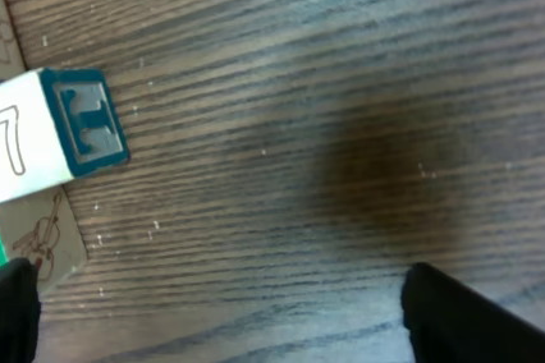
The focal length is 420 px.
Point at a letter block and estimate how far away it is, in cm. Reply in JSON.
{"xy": [39, 125], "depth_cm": 10.4}
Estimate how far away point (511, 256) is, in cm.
10.8
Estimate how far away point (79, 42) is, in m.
0.13
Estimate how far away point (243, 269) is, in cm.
12.8
